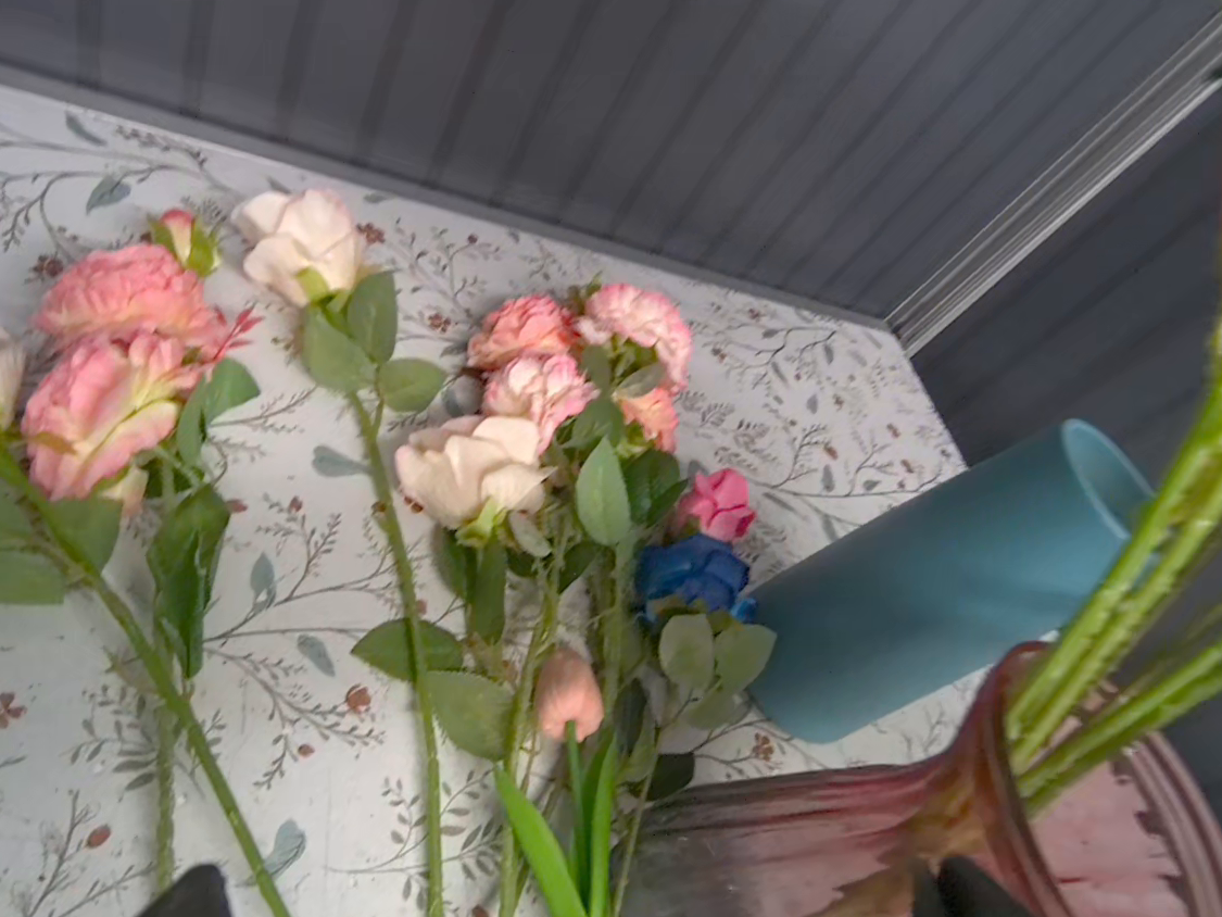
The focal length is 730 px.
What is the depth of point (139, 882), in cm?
26.2
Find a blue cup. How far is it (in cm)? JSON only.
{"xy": [970, 572], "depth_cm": 33.5}
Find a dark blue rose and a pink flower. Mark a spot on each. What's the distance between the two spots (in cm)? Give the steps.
Dark blue rose: at (695, 572), depth ≈ 38.6 cm
Pink flower: at (543, 390), depth ≈ 40.3 cm
Difference across the image ≈ 12.2 cm
Depth difference = 40.3 - 38.6 = 1.7 cm
Distance = √(difference across the image² + depth difference²) = √(12.2² + 1.7²) = 12.3 cm
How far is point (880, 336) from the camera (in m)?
0.812
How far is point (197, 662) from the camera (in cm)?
29.0
